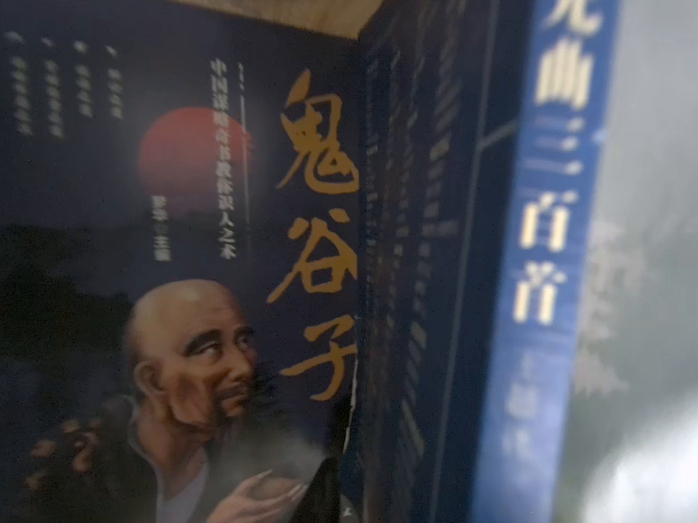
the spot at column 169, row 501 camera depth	145mm
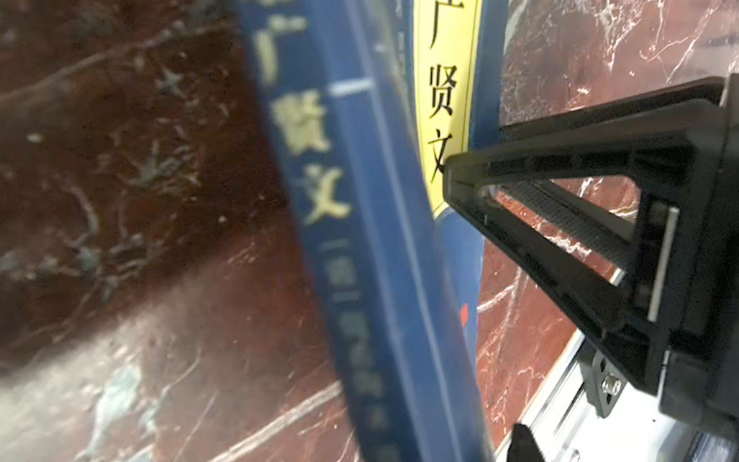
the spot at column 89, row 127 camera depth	102mm
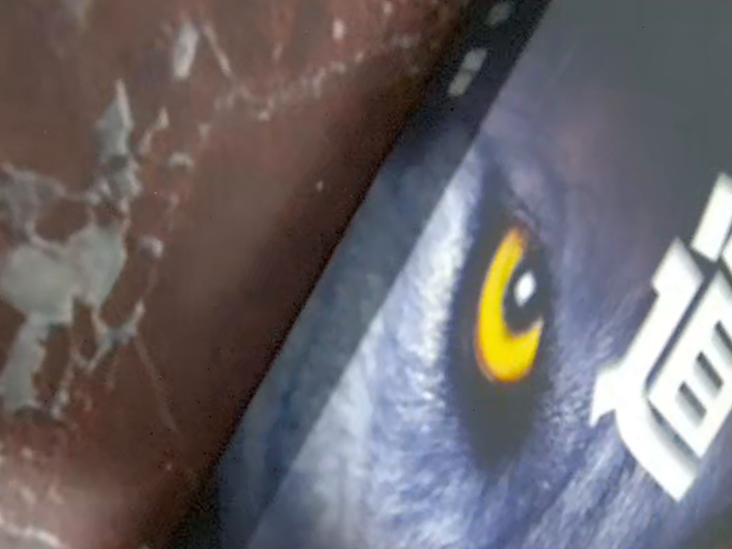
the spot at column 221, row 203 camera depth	87mm
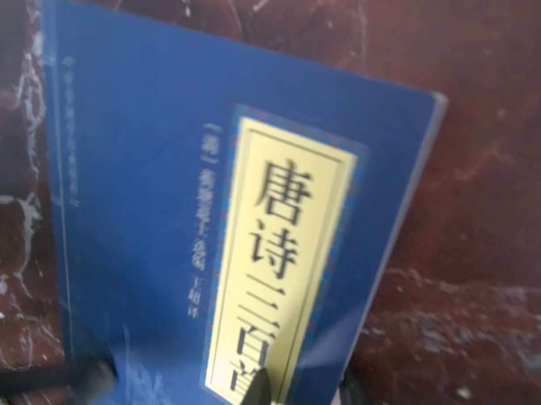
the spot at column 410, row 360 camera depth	80mm
